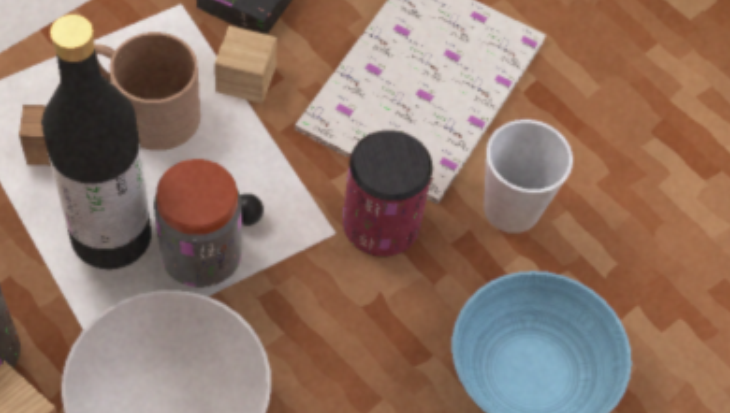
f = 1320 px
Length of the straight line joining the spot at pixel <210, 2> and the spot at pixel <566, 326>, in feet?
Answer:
I'd say 1.6 feet.
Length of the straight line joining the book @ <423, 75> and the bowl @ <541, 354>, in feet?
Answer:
I'd say 1.0 feet.
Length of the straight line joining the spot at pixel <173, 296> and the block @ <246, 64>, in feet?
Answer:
I'd say 0.9 feet.
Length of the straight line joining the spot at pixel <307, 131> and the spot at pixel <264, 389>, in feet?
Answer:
I'd say 1.0 feet.
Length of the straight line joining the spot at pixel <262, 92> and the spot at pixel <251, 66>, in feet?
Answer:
I'd say 0.1 feet.
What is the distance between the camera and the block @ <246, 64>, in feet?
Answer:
I'd estimate 4.2 feet.
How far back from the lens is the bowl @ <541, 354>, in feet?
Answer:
3.9 feet, roughly.
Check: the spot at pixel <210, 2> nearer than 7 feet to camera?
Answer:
yes
